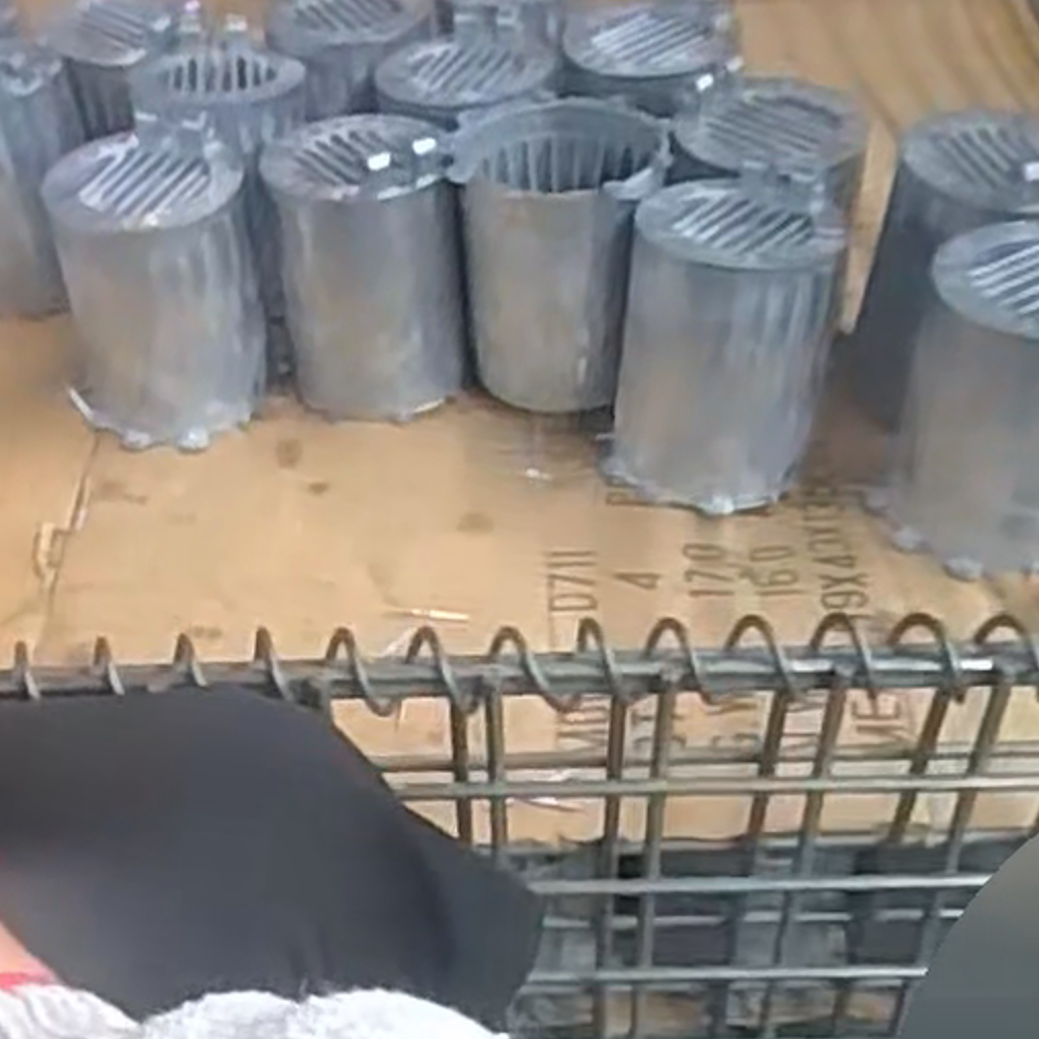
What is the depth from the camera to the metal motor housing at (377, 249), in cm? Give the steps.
Edges: (345, 115), (394, 421)
True span across the view ≈ 14.5 cm
Span in the image = √((394 - 345)² + (421 - 115)²) = 310 px
Focal length ≈ 1390 px
Depth = focal length × true span / span in the image = 1390 × 14.5 / 310 = 65.0 cm
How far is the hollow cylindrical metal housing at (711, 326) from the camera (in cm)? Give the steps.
Edges: (746, 177), (707, 516)
True span across the view ≈ 14.7 cm
Span in the image = √((746 - 707)² + (516 - 177)²) = 341 px
Depth = focal length × true span / span in the image = 1390 × 14.7 / 341 = 59.9 cm
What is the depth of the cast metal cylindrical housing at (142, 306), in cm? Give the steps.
Edges: (141, 126), (195, 449)
True span across the view ≈ 15.2 cm
Span in the image = √((195 - 141)² + (449 - 126)²) = 327 px
Depth = focal length × true span / span in the image = 1390 × 15.2 / 327 = 64.6 cm
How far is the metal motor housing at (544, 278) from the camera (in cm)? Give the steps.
Edges: (564, 99), (526, 413)
True span across the view ≈ 14.6 cm
Span in the image = √((564 - 526)² + (413 - 99)²) = 316 px
Depth = focal length × true span / span in the image = 1390 × 14.6 / 316 = 64.2 cm
